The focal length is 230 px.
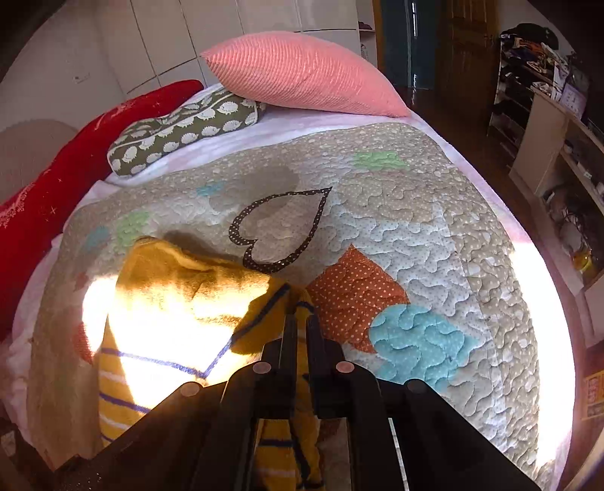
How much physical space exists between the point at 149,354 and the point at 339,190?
0.838 feet

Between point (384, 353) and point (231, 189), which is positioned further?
point (231, 189)

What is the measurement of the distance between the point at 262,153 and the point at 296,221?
0.18m

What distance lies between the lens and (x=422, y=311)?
0.581 feet

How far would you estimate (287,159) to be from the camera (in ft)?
1.11

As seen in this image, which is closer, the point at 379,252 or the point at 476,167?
the point at 379,252

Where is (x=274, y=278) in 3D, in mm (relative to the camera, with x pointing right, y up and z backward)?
(-18, -15, -184)

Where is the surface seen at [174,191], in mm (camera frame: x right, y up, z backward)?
(-212, 119, -349)

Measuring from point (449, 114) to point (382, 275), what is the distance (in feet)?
7.76

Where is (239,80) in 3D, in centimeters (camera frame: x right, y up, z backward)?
(-8.9, 27.7, -27.1)

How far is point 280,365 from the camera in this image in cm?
8.3

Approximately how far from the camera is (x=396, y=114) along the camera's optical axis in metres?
0.39

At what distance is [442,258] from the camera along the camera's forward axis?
198 millimetres

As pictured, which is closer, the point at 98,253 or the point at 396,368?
the point at 396,368

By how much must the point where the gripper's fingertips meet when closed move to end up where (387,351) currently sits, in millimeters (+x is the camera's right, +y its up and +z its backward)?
(72, -37, -37)

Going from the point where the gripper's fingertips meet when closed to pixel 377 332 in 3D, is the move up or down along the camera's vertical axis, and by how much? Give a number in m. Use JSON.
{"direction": "down", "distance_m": 0.023}

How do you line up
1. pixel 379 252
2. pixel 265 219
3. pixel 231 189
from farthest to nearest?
1. pixel 231 189
2. pixel 265 219
3. pixel 379 252

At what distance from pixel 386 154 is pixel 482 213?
0.543 feet

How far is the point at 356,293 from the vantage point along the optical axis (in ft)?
0.66

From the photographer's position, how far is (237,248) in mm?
259

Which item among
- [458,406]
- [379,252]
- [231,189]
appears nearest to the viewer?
[458,406]

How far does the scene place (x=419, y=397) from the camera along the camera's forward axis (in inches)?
2.39

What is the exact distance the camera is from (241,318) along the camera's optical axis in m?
0.16

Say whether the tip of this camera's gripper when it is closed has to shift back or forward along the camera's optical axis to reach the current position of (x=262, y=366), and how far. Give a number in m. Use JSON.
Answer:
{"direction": "back", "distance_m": 0.050}

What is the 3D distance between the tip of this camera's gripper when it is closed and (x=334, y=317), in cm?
7.2

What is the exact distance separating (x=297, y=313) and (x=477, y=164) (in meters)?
1.65

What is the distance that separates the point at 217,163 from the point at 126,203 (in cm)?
20.6
